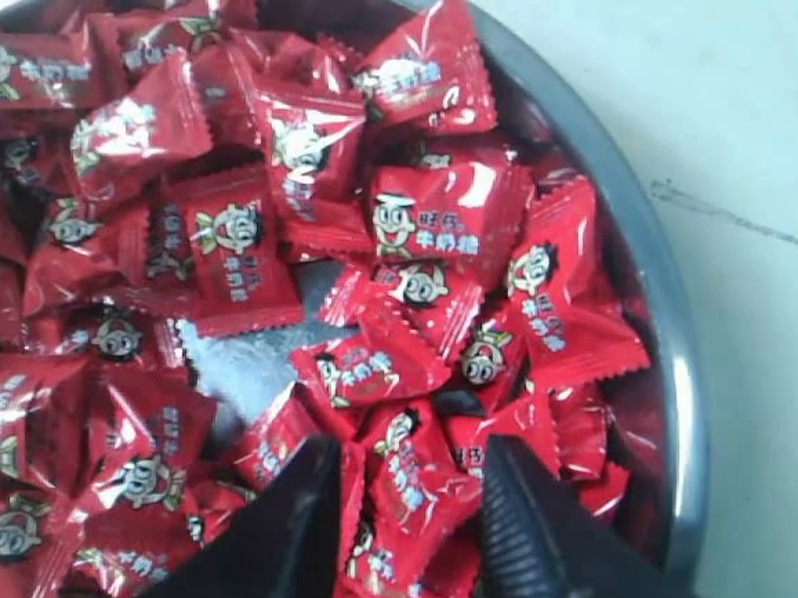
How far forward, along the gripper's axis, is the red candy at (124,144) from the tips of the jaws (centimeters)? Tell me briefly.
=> Something like 6.0 cm.
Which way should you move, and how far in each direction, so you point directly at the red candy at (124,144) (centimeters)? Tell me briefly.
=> About 6.6 cm to the left and 5.1 cm up.
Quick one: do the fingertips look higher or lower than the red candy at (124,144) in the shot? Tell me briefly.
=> In the shot, the fingertips appear lower than the red candy at (124,144).
